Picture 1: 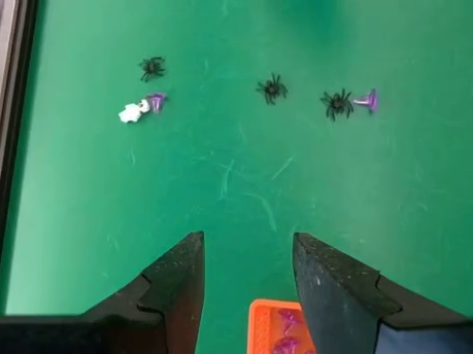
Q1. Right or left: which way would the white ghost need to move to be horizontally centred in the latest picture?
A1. right

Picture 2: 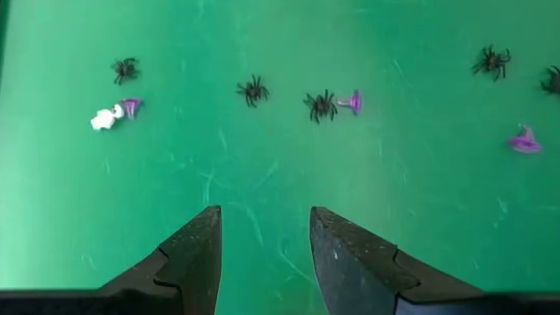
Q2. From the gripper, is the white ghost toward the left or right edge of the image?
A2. left

